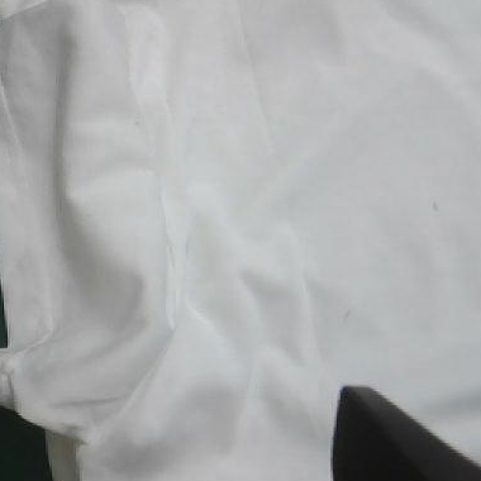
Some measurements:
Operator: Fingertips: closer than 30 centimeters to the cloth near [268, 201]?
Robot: yes
